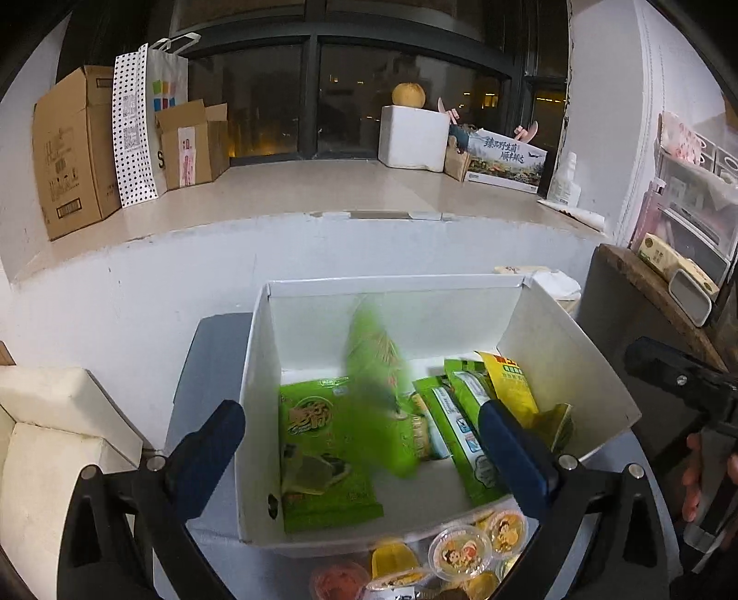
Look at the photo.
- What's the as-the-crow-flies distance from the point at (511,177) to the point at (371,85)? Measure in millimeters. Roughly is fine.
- 514 mm.
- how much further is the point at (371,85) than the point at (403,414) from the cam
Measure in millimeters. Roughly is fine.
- 413 mm.
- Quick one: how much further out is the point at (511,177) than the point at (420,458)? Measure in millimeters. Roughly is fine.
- 444 mm.
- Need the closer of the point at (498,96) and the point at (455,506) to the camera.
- The point at (455,506).
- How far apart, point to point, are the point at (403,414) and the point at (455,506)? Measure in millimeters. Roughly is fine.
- 99 mm.
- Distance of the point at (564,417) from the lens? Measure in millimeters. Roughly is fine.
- 198 mm.
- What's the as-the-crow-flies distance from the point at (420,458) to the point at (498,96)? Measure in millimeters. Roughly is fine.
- 1157 mm.
